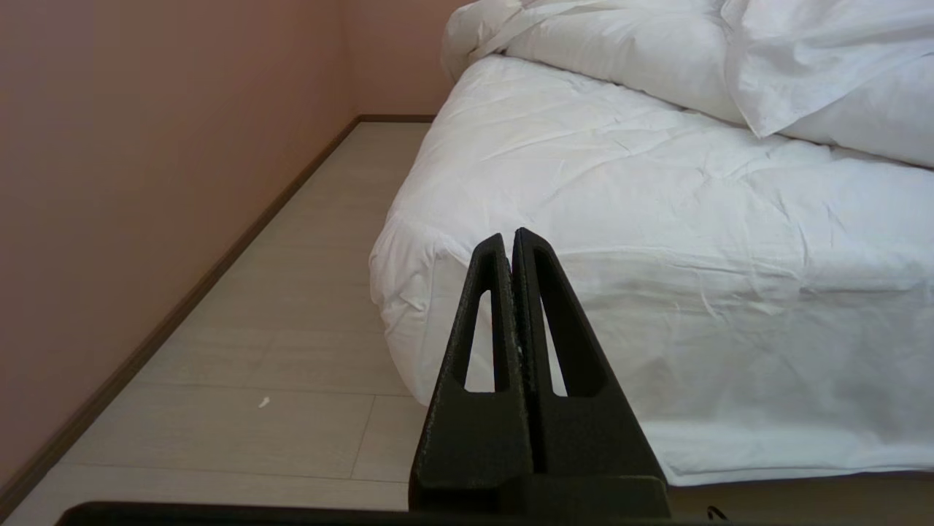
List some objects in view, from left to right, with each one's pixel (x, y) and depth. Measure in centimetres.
white duvet: [762, 308], 45.2 cm
white duvet: [859, 74], 54.4 cm

